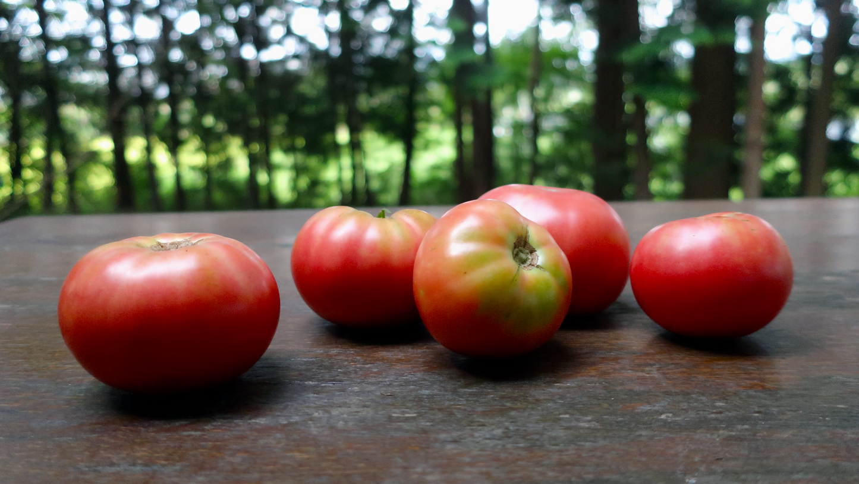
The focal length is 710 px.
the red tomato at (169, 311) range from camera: 26.6 cm
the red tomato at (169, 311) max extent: 8.5 cm
